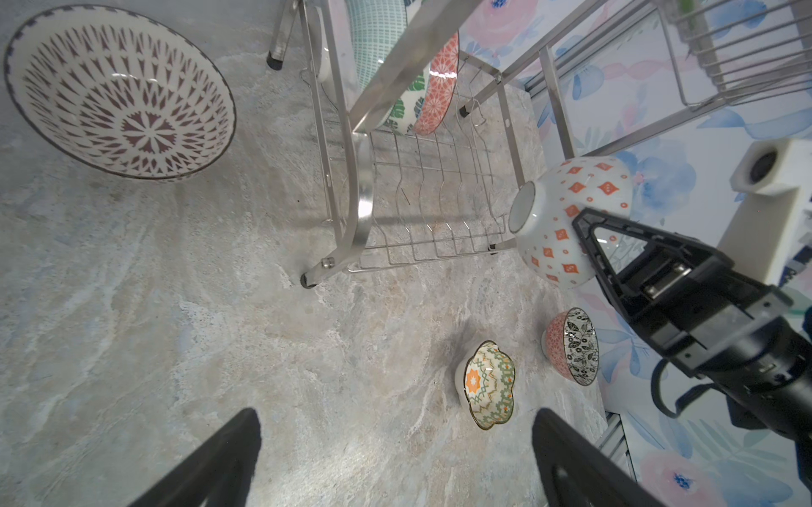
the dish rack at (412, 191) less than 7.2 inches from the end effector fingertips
No
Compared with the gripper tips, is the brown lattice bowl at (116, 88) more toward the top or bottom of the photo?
Top
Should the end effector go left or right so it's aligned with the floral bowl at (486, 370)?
right
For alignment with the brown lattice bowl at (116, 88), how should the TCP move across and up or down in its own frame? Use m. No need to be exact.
left: 0.21 / up: 0.10
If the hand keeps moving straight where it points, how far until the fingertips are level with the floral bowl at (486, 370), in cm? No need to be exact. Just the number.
23
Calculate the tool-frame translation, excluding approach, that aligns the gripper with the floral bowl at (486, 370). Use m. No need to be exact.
right: 0.13 / down: 0.22
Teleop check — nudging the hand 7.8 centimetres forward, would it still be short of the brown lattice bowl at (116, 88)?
Yes
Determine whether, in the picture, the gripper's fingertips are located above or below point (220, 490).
Above
